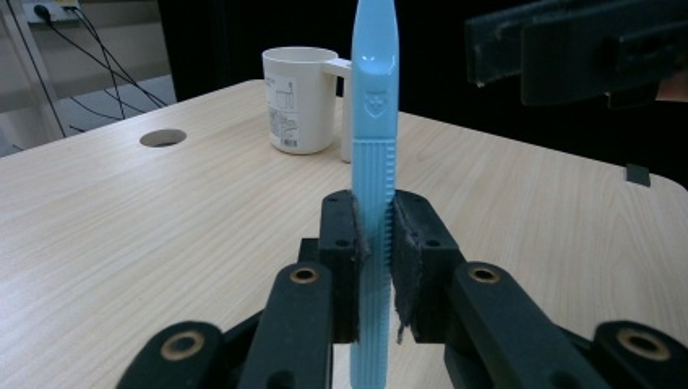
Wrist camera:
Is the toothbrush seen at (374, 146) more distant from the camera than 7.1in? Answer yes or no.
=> no
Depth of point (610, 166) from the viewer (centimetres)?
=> Maybe 41cm.
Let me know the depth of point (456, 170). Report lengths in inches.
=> 15in.
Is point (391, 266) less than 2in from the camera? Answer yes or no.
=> no
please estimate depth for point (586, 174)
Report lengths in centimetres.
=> 39cm.
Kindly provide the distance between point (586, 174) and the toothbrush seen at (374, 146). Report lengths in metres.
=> Roughly 0.40m.
